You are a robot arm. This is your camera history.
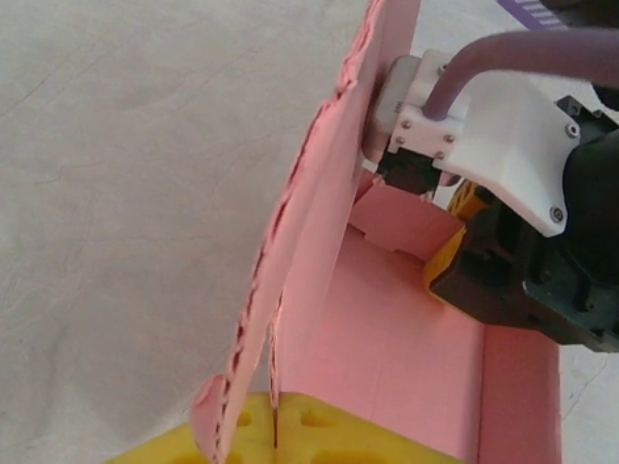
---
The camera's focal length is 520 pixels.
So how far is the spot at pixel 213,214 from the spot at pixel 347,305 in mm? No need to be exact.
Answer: As the crow flies, the spot at pixel 213,214 to the spot at pixel 347,305 is 79 millimetres.
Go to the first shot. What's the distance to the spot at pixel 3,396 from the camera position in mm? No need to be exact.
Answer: Measured from the camera, the spot at pixel 3,396 is 170 millimetres away.
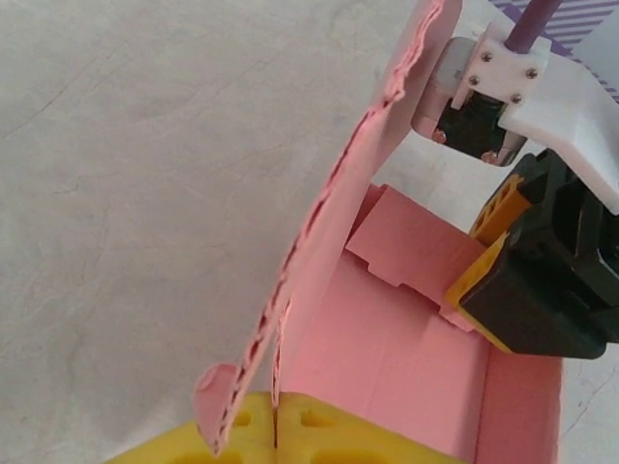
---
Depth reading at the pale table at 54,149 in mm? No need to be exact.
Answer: From the viewpoint of this photo, the pale table at 54,149 is 231 millimetres away.
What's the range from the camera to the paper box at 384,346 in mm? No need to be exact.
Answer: The distance from the camera to the paper box at 384,346 is 254 millimetres.
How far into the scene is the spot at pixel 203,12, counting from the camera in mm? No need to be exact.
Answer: In this image, the depth of the spot at pixel 203,12 is roughly 329 millimetres.
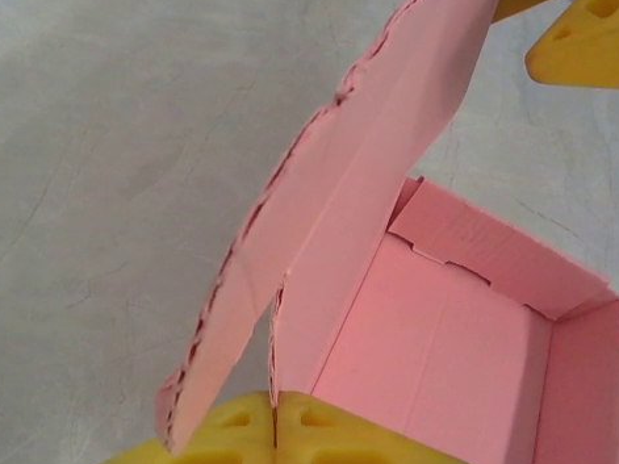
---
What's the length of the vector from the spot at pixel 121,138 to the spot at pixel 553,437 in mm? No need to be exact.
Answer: As the crow flies, the spot at pixel 121,138 to the spot at pixel 553,437 is 246 millimetres.
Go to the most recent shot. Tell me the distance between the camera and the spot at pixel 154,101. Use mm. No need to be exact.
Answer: In camera coordinates, the spot at pixel 154,101 has a depth of 280 millimetres.
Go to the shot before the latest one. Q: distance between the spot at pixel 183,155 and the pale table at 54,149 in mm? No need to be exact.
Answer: The direct distance between the spot at pixel 183,155 and the pale table at 54,149 works out to 62 millimetres.
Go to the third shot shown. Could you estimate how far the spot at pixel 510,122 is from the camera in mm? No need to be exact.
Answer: The range from the camera to the spot at pixel 510,122 is 367 millimetres.
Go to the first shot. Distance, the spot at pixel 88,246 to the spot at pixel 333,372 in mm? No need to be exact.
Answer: The direct distance between the spot at pixel 88,246 and the spot at pixel 333,372 works out to 120 millimetres.
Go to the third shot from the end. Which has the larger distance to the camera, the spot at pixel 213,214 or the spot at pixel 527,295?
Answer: Between the spot at pixel 527,295 and the spot at pixel 213,214, the one that lies farther from the camera is the spot at pixel 213,214.
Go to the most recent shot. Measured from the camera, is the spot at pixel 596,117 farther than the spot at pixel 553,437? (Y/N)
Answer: Y.
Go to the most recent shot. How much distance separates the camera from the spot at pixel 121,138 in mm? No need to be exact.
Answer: The spot at pixel 121,138 sits 260 millimetres from the camera.
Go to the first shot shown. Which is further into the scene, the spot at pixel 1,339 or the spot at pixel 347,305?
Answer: Out of the spot at pixel 1,339 and the spot at pixel 347,305, the one further from the camera is the spot at pixel 347,305.
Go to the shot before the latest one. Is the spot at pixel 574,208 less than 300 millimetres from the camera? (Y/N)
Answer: Y.
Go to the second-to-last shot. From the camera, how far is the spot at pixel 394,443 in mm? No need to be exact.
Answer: The depth of the spot at pixel 394,443 is 72 millimetres.
